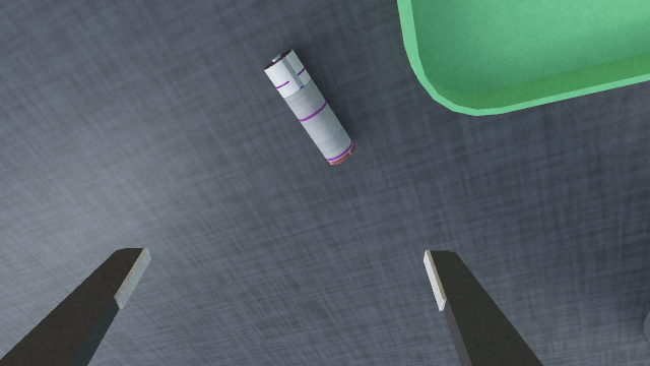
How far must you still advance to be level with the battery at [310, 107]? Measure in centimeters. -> About 10.4 centimeters, forward only.
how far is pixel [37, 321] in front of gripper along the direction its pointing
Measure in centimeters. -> About 13.8 centimeters, forward only.
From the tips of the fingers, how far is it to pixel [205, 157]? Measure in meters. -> Looks like 0.147 meters.
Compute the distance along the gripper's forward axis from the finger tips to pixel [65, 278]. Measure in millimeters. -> Roughly 135 millimeters.
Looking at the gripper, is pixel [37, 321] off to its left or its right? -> Looks like left.
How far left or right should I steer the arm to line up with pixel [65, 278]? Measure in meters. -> Approximately 0.207 meters left.
